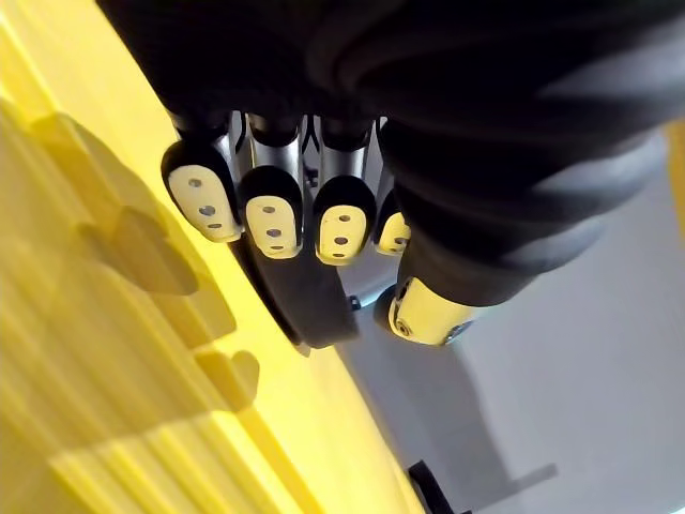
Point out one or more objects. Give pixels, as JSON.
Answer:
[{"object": "housing", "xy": [305, 305]}]

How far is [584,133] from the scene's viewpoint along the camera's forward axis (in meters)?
0.05

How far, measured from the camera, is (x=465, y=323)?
3.94 inches

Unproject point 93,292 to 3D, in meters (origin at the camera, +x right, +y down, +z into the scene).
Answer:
(-0.059, 0.006, 0.074)

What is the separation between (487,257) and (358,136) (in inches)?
2.14

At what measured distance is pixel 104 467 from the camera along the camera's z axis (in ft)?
0.26

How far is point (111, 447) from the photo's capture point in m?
0.08

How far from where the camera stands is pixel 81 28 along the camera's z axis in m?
0.11

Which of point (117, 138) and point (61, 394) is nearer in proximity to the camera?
point (61, 394)

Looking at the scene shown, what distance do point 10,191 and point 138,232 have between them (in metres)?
0.03

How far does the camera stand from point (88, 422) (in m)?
0.07

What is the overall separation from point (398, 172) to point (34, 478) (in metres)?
0.11

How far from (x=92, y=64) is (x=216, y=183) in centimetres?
6.7

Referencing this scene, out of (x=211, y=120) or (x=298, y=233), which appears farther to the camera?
(x=298, y=233)

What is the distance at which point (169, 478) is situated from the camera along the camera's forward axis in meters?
0.08

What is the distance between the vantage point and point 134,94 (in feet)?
0.43

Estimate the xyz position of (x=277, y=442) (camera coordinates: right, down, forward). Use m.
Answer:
(-0.024, 0.057, 0.105)
